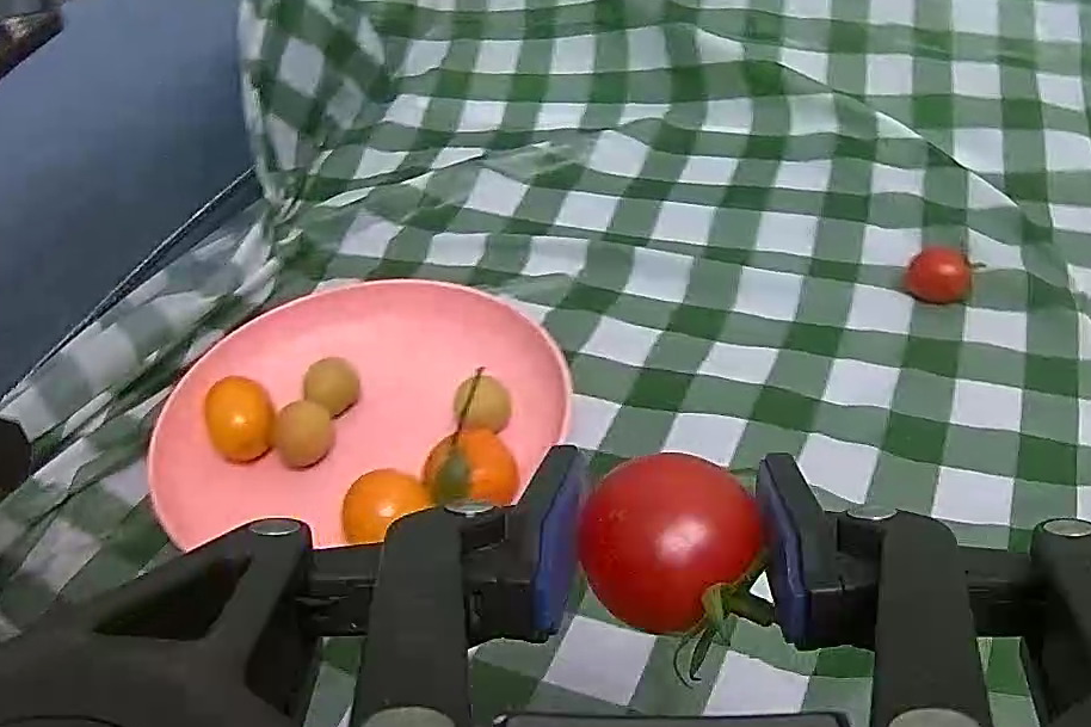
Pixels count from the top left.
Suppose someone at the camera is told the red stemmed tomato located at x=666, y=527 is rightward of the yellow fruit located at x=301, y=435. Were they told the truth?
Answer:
yes
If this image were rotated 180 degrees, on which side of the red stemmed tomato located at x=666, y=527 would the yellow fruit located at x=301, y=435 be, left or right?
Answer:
right
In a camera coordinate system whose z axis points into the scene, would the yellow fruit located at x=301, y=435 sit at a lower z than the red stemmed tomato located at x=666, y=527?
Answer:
no
